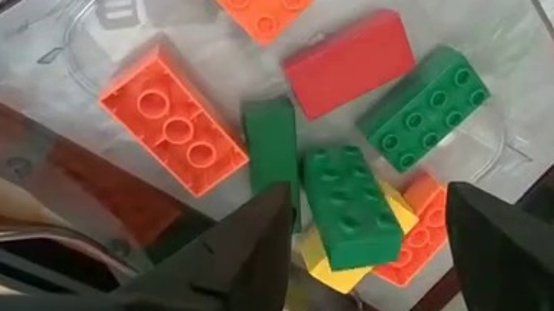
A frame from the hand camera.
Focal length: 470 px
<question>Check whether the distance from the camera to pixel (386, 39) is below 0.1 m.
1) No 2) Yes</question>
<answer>1</answer>
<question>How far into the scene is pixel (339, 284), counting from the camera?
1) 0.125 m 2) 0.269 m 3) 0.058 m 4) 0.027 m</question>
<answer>2</answer>
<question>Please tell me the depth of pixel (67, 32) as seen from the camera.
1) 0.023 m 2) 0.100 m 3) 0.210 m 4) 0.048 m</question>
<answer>3</answer>
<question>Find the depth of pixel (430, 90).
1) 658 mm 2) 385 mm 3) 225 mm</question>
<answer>3</answer>
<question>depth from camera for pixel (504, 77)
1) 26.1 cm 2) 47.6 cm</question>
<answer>1</answer>
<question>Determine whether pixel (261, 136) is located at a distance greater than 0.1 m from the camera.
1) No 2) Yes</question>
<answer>2</answer>
